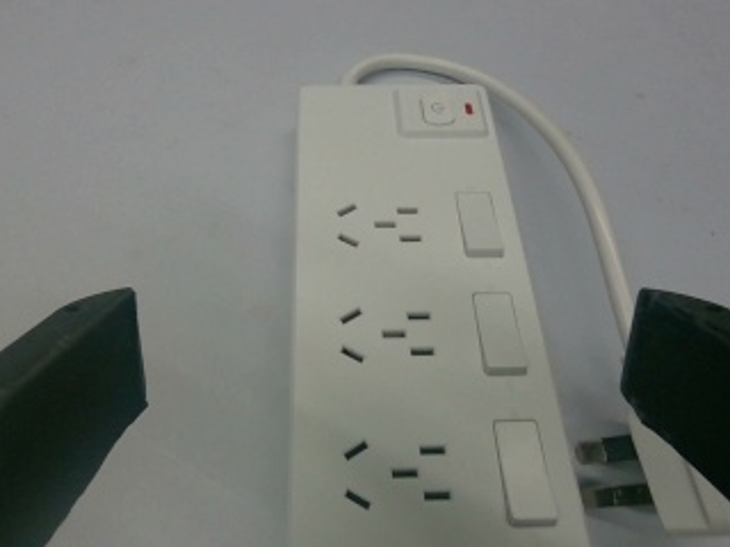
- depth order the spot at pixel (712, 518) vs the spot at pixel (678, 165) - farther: spot at pixel (678, 165)
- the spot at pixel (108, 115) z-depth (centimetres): 23.9
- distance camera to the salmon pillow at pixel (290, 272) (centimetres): Not in this picture
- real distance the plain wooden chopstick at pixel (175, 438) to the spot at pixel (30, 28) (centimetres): Not in the image
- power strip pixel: (366, 160)
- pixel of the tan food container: No tan food container visible
